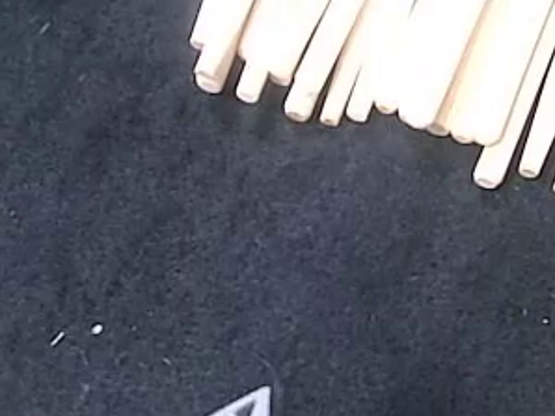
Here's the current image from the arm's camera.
The picture puts the spot at column 114, row 118 at a depth of 180mm.
Seen from the camera, the spot at column 388, row 308 lies at a depth of 156mm.
The spot at column 362, row 204 sits 164mm from the camera.
Straight-line distance, the spot at column 136, row 148 to the spot at column 114, row 118: 9mm.
Of the spot at column 261, row 342 and the spot at column 108, row 83, the more remote from the camera is the spot at column 108, row 83.
A string stretched from the spot at column 362, row 204 to the spot at column 282, row 174 would measure 17mm.
